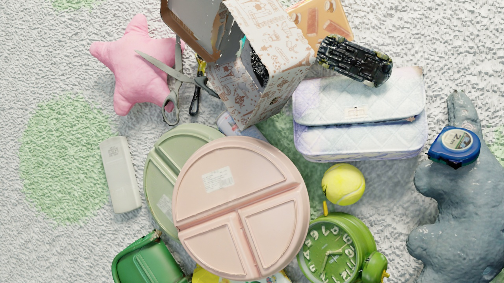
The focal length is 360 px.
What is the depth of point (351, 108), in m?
0.507
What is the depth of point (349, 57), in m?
0.489
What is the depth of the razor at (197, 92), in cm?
66.2
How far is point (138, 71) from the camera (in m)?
0.634
